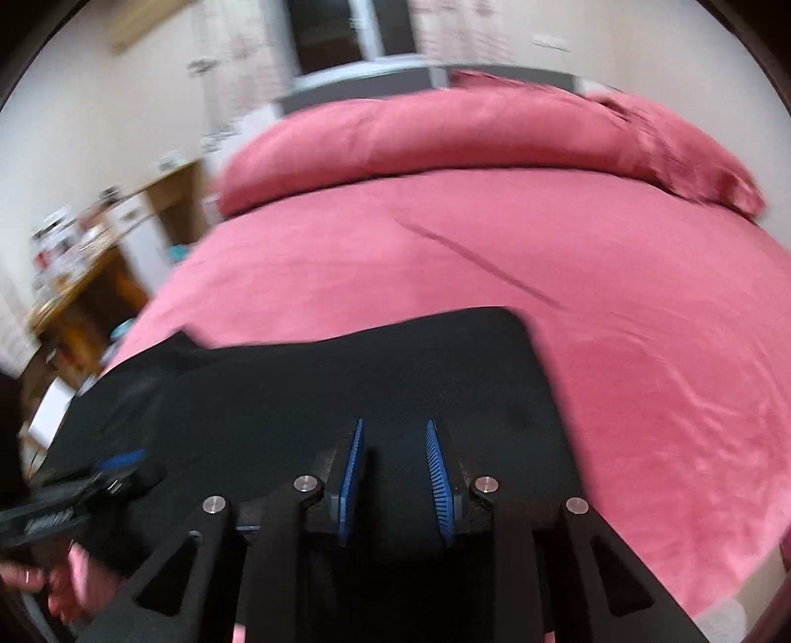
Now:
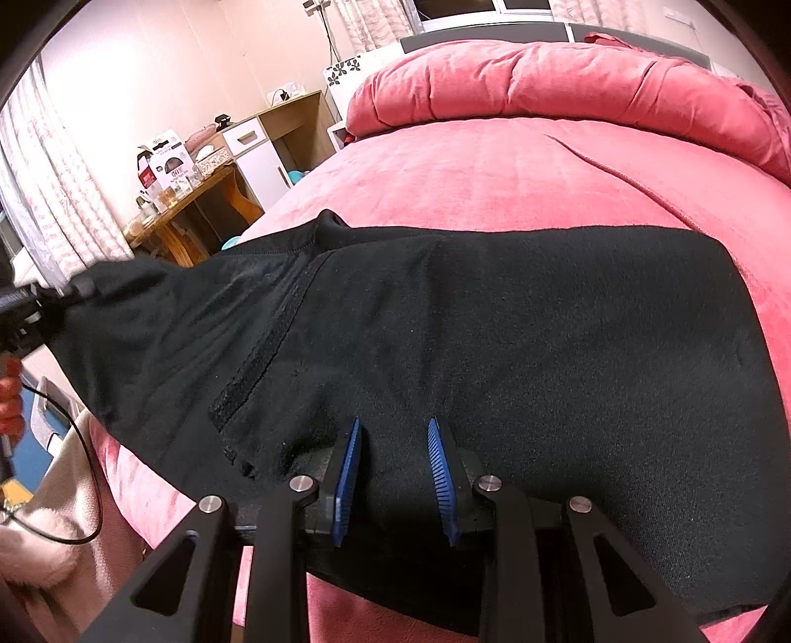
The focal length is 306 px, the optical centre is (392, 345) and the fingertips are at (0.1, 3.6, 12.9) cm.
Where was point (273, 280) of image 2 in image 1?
[148, 400]
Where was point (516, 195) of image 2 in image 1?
[338, 285]
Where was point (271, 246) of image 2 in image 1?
[144, 367]
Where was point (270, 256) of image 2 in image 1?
[143, 378]
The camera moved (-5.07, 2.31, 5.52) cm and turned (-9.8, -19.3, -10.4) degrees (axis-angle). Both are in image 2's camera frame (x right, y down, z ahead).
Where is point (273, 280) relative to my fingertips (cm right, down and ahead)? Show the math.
Same point in image 1: (148, 400)
Lens distortion: too large to triangulate
Depth ≈ 22.2 cm
Right of the camera ≈ -9.3 cm
Down from the camera ≈ -5.1 cm
From the fingertips = (right, down, depth) − fingertips = (-9.3, -5.1, 22.2) − (0.1, 3.6, 12.9) = (-9.4, -8.7, 9.3) cm
Between the fingers? no
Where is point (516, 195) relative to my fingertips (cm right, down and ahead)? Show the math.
Same point in image 1: (338, 285)
Lens distortion: too large to triangulate
Depth ≈ 23.6 cm
Right of the camera ≈ 11.3 cm
Down from the camera ≈ -13.6 cm
From the fingertips = (right, down, depth) − fingertips = (11.3, -13.6, 23.6) − (0.1, 3.6, 12.9) = (11.2, -17.2, 10.7) cm
Between the fingers? no
